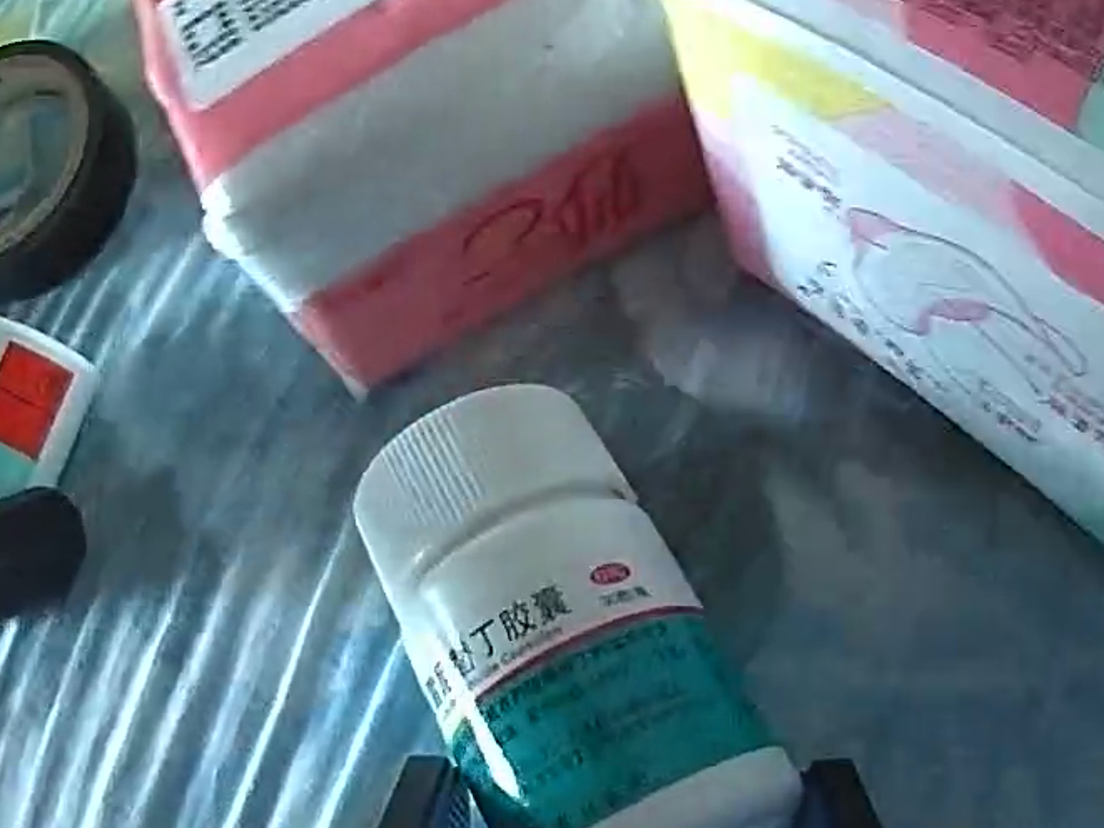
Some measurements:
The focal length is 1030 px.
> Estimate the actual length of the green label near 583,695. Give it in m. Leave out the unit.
0.030
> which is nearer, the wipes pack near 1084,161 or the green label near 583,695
wipes pack
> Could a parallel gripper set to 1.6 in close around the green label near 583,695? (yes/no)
yes
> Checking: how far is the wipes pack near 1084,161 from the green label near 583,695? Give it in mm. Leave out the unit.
69
